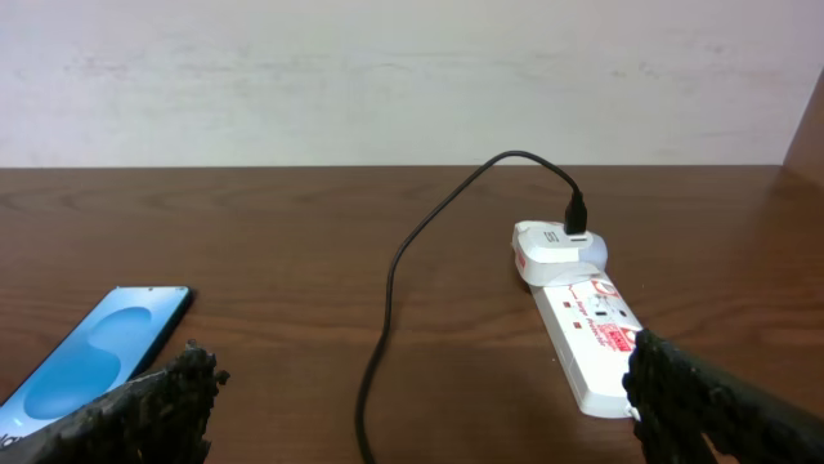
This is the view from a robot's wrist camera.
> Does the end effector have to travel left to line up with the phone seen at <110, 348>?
Yes
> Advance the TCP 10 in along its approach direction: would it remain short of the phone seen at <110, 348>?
No
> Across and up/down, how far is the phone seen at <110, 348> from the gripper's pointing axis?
Left 8.7 in, down 5.3 in
